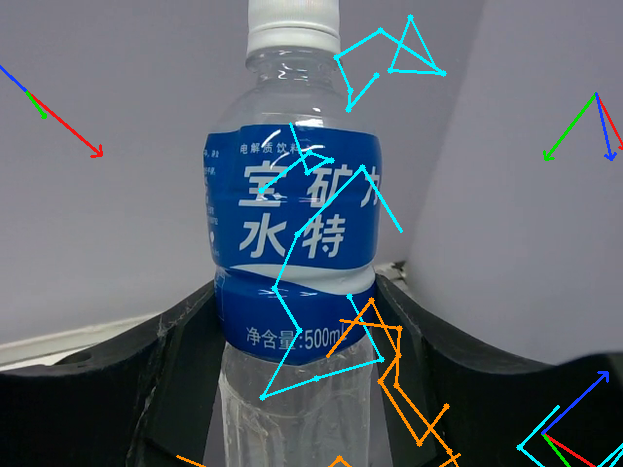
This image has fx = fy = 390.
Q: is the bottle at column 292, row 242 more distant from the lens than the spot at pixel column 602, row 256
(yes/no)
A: no
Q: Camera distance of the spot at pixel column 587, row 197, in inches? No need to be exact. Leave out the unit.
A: 14
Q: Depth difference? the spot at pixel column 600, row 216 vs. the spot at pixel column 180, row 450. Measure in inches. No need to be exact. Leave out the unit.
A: 10
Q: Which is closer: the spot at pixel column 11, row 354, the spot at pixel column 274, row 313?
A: spot at pixel column 274, row 313
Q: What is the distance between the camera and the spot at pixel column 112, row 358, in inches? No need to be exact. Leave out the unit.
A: 3
